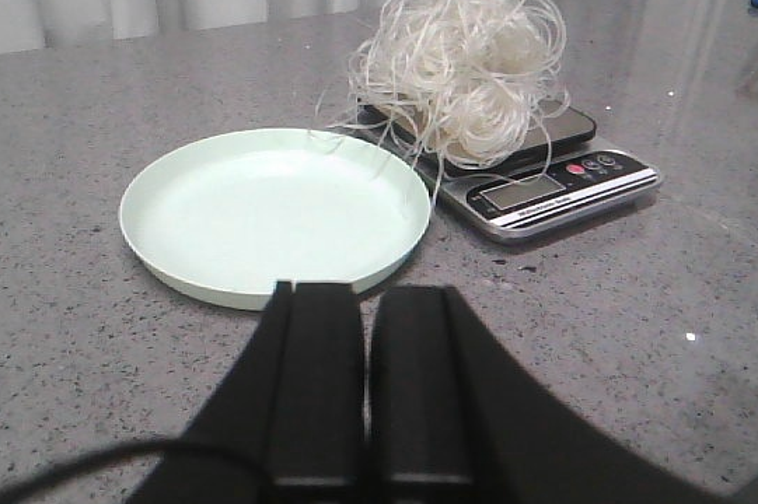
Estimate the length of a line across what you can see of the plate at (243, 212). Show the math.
Real size ≈ 18.0 cm
Edges: (126, 241), (427, 189)
Apparent size = √((427 − 126)² + (241 − 189)²) = 305 px
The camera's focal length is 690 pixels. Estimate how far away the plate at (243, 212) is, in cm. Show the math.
Depth = focal length × real size ÷ apparent size = 690 × 18.0 ÷ 305 = 40.7 cm
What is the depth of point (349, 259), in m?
0.394
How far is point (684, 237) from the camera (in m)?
0.432
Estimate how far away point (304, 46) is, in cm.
72.5
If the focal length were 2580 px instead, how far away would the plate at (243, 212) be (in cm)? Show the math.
Depth = focal length × real size ÷ apparent size = 2580 × 18.0 ÷ 305 = 152.3 cm
